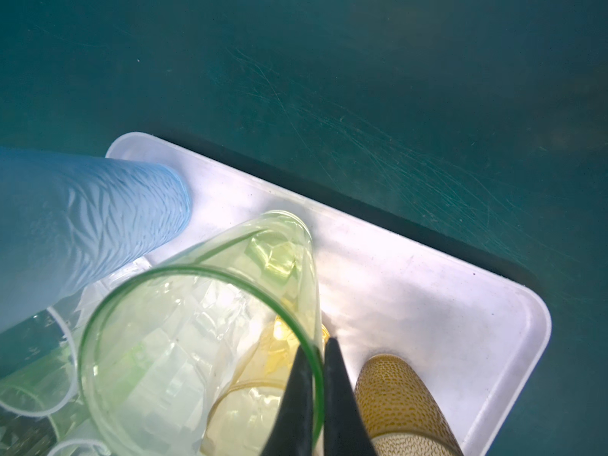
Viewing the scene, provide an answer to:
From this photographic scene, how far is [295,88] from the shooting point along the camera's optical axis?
7.73 inches

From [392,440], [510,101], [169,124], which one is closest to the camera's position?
[392,440]

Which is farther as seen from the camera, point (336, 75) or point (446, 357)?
point (446, 357)

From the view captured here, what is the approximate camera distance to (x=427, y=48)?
177mm

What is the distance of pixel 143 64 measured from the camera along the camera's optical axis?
0.212m

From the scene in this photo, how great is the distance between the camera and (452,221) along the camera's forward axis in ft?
0.652

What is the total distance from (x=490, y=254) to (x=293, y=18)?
0.752ft

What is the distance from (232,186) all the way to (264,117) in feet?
0.196

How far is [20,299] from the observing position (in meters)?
0.111

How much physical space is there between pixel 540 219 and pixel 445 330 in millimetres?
107

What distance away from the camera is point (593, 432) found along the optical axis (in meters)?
0.217

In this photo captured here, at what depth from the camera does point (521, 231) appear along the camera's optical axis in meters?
0.193

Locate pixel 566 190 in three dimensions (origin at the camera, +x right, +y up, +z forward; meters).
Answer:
(0.193, 0.026, 0.182)

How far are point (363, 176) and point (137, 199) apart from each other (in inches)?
6.34

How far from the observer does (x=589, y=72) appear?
0.164 m

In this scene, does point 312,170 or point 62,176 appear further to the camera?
point 312,170

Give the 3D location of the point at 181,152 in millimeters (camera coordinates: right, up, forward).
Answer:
(-104, 61, 217)
